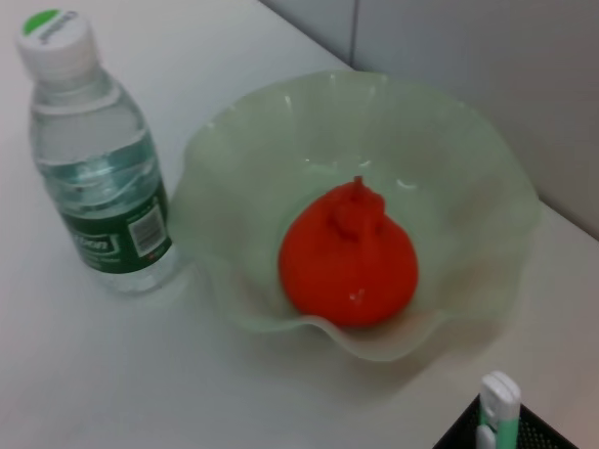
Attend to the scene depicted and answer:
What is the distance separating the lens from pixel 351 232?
341 millimetres

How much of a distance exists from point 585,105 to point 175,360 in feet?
0.936

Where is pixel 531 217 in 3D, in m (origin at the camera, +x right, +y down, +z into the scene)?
(0.134, -0.004, 0.360)

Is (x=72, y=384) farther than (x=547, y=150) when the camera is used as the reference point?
No

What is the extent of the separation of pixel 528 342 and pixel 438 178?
4.79 inches

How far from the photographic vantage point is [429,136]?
0.426 metres

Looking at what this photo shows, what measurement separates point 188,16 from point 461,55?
0.265 metres

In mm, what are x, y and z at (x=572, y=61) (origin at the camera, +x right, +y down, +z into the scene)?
(159, -95, 364)

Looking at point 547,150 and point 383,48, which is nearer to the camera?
point 547,150

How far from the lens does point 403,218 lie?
42.1 centimetres

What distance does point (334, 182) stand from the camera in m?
0.441

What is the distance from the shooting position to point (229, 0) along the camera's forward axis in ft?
1.919

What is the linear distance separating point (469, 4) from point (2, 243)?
342 millimetres

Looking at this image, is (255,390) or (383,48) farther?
(383,48)

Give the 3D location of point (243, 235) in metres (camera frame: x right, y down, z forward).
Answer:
(-0.037, 0.007, 0.403)

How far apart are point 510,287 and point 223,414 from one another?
17.4cm

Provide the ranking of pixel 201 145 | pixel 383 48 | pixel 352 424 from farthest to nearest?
1. pixel 383 48
2. pixel 201 145
3. pixel 352 424

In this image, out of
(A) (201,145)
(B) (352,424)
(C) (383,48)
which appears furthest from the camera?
(C) (383,48)

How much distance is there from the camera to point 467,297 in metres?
0.357

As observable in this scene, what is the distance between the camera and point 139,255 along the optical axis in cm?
35.6

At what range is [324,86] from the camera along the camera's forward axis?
0.430 metres

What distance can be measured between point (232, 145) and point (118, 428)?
188 millimetres

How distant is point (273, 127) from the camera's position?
431 millimetres
